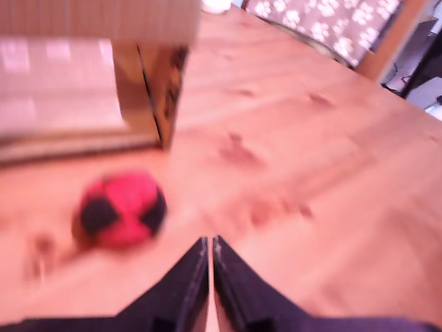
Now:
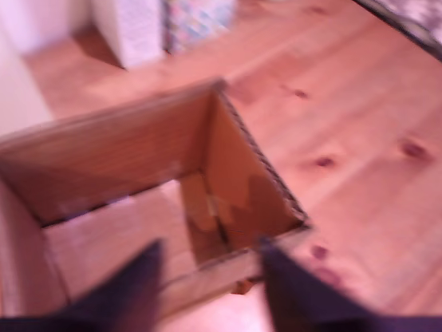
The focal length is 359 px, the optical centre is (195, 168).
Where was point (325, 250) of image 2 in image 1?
[242, 136]
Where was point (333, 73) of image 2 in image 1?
[256, 53]
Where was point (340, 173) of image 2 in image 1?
[257, 100]
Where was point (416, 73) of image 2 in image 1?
[320, 64]
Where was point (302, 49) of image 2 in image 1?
[232, 39]
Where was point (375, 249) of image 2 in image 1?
[285, 142]
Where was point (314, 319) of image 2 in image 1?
on the gripper
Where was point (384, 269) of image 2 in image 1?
[293, 153]
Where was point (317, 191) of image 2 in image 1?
[238, 106]
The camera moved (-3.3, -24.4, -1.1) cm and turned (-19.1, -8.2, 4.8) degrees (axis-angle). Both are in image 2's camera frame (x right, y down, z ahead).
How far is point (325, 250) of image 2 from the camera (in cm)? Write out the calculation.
In image 1: (242, 136)
Lens distortion: small
Without the rotation = (242, 136) rotated by (19.1, 8.2, -4.8) degrees = (295, -3)
Shift in y = -3 - 250 = -253 px
Pixels from centre = -3 - 168 = -171 px
Depth = (focal length * move down - pixels from centre * move ahead) / shift = (359 * (-24.4) - (-171) * (-1.1)) / (-253) = (-8759.6 - 188.1) / (-253) = -8947.7 / (-253) = 35.4 cm
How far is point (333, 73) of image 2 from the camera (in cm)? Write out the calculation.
In image 1: (256, 53)
Lens distortion: small
Without the rotation = (256, 53) rotated by (19.1, 8.2, -4.8) degrees = (311, -118)
Shift in y = -118 - 73 = -191 px
Pixels from centre = -118 - 168 = -286 px
Depth = (focal length * move down - pixels from centre * move ahead) / shift = (359 * (-24.4) - (-286) * (-1.1)) / (-191) = (-8759.6 - 314.6) / (-191) = -9074.2 / (-191) = 47.5 cm
